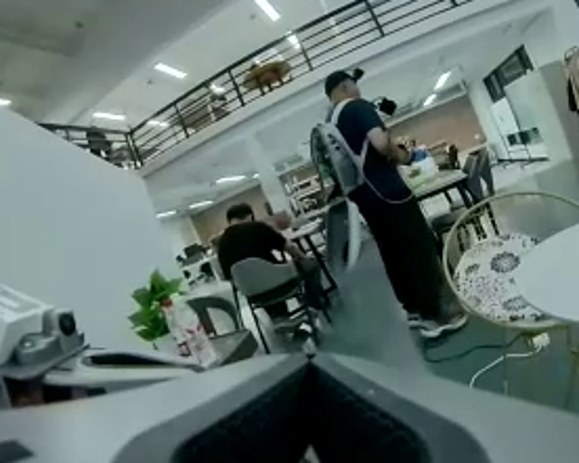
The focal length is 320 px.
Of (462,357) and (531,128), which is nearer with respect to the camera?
(462,357)

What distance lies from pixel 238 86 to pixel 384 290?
393.9 centimetres

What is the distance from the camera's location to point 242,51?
187.20 inches

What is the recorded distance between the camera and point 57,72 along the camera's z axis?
4472 mm

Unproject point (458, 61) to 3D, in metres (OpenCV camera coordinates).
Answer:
(2.557, -2.599, 4.044)

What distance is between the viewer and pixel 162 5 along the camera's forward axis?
402.6 centimetres

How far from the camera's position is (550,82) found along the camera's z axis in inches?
125.43

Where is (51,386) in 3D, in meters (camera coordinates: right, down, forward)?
(-0.145, 0.094, 0.159)

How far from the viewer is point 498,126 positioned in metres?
4.260

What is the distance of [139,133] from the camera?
5634mm

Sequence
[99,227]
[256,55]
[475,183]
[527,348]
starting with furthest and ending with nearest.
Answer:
1. [256,55]
2. [99,227]
3. [475,183]
4. [527,348]

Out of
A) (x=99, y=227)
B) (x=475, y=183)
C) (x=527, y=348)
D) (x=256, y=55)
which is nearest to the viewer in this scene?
(x=527, y=348)

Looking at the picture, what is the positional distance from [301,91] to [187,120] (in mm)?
2185

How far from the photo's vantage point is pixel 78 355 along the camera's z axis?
21.4cm

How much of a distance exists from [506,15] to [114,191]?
18.040 ft

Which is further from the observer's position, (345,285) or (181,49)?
(181,49)

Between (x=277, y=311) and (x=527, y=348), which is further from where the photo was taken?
(x=277, y=311)

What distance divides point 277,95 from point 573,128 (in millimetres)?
4198

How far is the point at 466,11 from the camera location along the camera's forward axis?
3.335 metres

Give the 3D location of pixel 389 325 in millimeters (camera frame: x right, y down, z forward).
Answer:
(686, 665, 2095)

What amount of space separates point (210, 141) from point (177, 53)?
5.916 feet

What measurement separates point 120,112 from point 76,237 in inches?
159.09

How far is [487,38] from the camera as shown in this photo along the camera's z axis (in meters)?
3.605
